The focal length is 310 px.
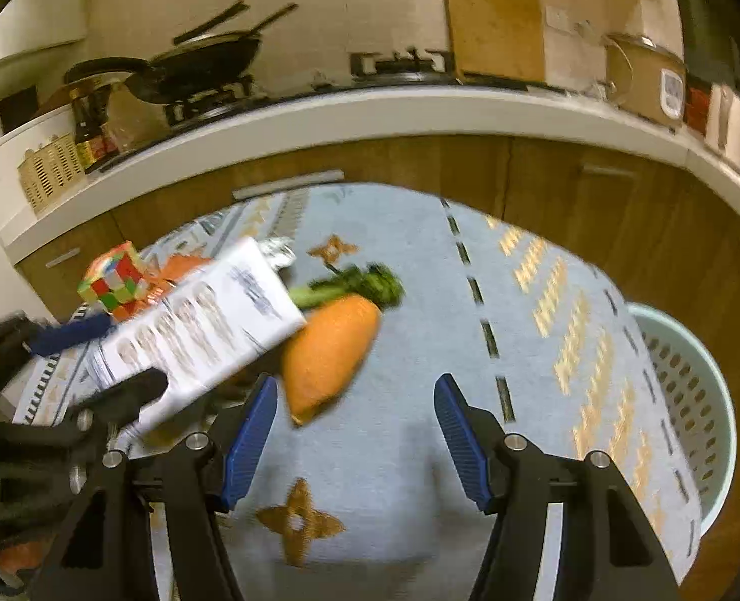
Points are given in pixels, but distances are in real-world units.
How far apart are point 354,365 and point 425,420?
47mm

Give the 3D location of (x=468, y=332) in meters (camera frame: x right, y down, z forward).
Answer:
(0.059, 0.019, 0.178)

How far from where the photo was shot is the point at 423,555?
0.10m

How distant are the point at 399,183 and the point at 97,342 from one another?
0.37 meters

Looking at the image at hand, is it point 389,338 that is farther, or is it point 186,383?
point 389,338

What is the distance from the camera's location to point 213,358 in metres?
0.14

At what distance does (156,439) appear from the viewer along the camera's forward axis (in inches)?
5.79

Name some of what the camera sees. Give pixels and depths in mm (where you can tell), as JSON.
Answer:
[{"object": "white counter", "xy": [359, 116], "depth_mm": 304}, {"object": "plush carrot", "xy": [328, 350], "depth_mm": 149}, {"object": "pale perforated basket", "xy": [686, 412]}, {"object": "rice cooker", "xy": [647, 80]}, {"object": "wok", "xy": [197, 69], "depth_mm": 374}, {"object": "patterned blue rug", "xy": [410, 482], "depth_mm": 123}]

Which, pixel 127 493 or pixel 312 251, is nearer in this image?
pixel 127 493

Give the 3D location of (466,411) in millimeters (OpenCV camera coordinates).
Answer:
(30, 35, 89)

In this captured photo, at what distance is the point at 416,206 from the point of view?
0.28 m

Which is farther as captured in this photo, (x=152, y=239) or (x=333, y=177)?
(x=152, y=239)

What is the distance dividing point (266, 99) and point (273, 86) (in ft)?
1.53

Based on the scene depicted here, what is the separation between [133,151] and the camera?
363mm

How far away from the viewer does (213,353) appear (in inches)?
5.32

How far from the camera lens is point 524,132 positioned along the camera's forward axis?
1.051 feet

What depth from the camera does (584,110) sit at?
11.56 inches

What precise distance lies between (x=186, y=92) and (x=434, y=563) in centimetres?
70.6
